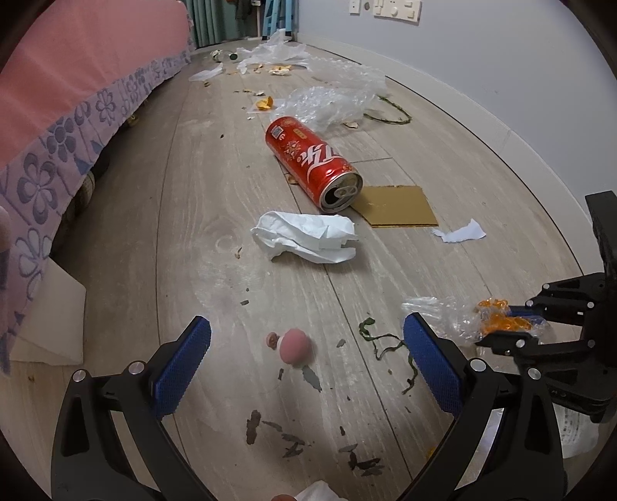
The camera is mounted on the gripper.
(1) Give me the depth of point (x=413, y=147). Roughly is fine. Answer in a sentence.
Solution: The depth is 35 centimeters.
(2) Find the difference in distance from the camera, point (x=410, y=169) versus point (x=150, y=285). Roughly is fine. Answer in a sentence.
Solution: The gap is 10 centimeters.
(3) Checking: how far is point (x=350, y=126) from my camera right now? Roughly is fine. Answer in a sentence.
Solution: The camera is 37 centimeters from point (x=350, y=126).
